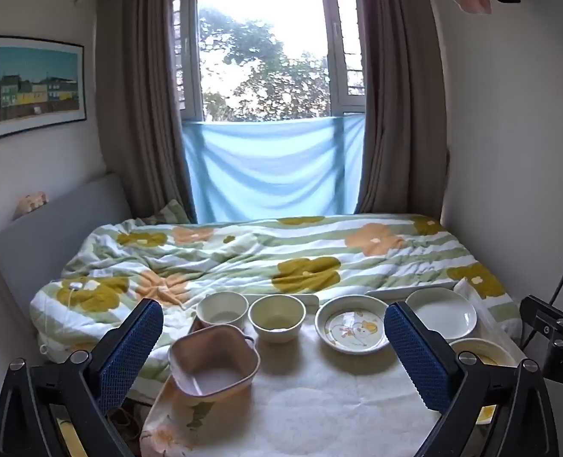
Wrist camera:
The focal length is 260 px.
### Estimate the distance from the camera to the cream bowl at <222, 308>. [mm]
607 mm

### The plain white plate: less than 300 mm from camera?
no

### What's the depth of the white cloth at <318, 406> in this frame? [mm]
376 mm

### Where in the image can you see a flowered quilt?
<258, 256>

